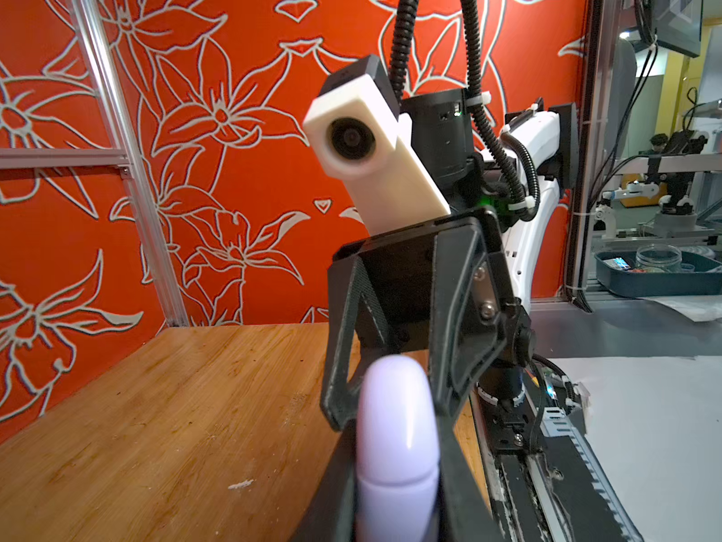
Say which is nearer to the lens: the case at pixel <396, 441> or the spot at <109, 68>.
The case at pixel <396, 441> is the nearer one.
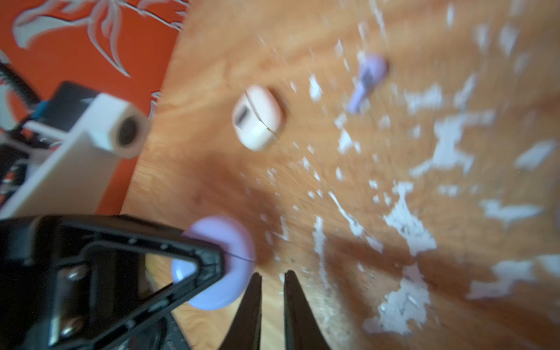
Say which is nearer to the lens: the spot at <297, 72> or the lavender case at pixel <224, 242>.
The lavender case at pixel <224, 242> is the nearer one.
